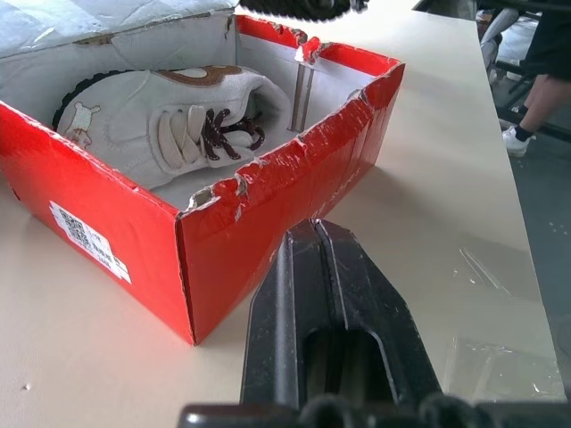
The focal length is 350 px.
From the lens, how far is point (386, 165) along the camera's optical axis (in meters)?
0.279

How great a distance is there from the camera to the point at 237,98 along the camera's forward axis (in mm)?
227

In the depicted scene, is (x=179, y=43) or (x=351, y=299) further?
(x=179, y=43)

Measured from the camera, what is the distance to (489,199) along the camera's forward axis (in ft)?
0.855

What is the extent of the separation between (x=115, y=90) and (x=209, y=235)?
0.128 metres

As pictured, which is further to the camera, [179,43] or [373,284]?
[179,43]

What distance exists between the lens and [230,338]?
6.32 inches

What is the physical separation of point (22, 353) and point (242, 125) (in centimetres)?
16.8

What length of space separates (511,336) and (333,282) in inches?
6.31

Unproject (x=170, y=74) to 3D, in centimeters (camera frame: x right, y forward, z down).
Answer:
(-7.2, 21.8, -8.9)

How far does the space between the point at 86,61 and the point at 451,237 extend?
9.61 inches

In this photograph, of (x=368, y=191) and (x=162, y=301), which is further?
(x=368, y=191)

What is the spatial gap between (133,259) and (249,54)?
0.689ft

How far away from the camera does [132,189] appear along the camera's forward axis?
0.112 m

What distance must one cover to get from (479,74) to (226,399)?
1.625 feet

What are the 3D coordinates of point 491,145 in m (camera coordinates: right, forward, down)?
(0.188, 0.321, -0.065)

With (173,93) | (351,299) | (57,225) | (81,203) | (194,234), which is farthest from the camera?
(173,93)

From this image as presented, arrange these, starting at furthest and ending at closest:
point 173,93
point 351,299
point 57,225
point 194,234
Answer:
1. point 173,93
2. point 57,225
3. point 194,234
4. point 351,299

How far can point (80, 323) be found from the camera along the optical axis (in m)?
0.157

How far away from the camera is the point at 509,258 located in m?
0.218

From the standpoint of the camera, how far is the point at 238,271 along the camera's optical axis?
0.154 meters

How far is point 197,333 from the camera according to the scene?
0.490 feet

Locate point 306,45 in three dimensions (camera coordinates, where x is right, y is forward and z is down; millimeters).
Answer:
(14, 247, -120)
